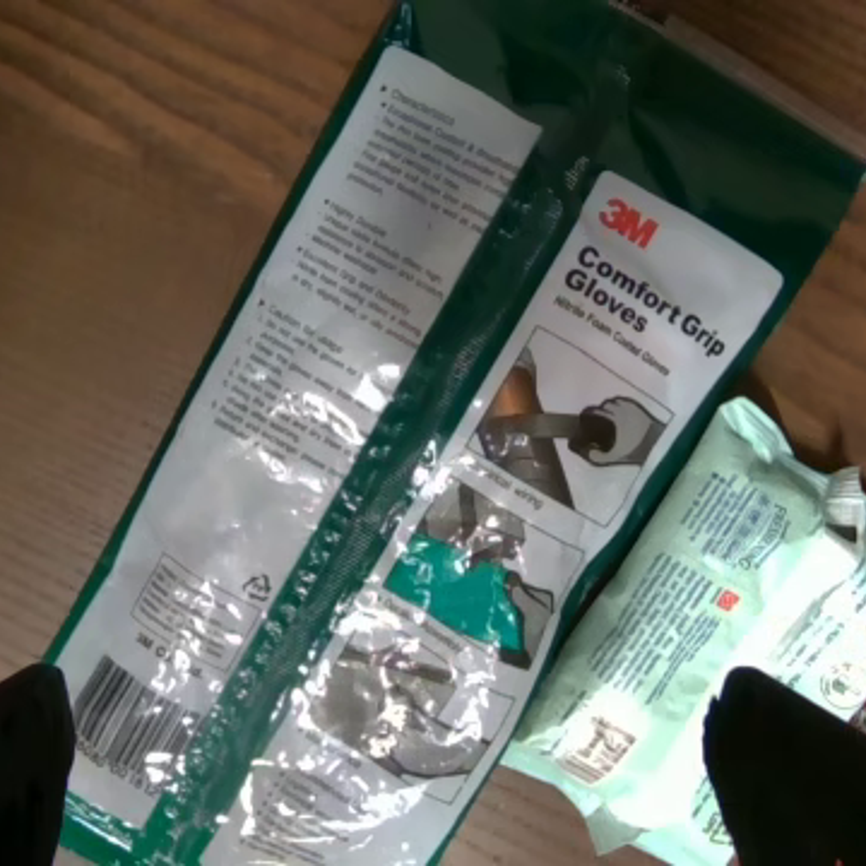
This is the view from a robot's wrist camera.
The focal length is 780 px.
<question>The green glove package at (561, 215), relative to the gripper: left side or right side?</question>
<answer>Right</answer>
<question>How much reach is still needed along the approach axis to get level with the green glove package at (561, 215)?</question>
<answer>Around 145 mm</answer>
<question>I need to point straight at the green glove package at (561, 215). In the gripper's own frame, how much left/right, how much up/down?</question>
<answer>Right: 49 mm / up: 32 mm</answer>
